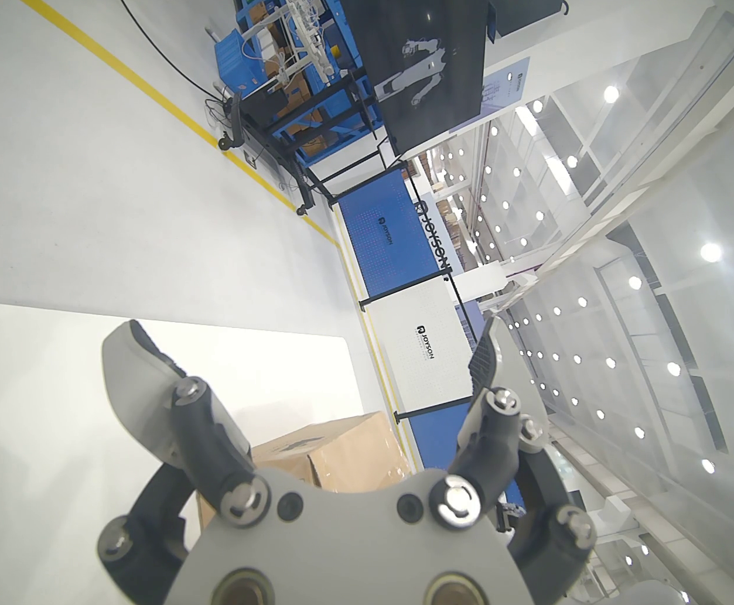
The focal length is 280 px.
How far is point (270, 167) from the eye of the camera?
243.8cm

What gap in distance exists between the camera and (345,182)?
11.072ft

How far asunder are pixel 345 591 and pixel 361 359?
278.0 cm

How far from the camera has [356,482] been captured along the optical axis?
34.5cm

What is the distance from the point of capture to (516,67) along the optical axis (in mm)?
2154

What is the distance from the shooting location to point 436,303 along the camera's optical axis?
9.972ft

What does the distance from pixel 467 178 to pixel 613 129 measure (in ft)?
10.524

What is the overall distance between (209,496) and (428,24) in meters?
2.297

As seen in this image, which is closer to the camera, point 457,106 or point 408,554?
point 408,554

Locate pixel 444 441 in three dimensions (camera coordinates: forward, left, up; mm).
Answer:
(2913, -811, -1459)

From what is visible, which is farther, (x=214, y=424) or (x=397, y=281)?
(x=397, y=281)

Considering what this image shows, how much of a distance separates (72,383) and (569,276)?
8626 mm

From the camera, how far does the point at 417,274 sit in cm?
315.6

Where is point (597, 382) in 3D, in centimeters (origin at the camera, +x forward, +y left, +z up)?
(678.6, -560.9, -194.7)

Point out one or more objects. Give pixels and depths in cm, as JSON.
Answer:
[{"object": "box", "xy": [340, 451], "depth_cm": 33.4}]

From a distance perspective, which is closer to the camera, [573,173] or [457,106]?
[457,106]

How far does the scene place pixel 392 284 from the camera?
10.628 feet

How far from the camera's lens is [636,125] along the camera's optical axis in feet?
11.883
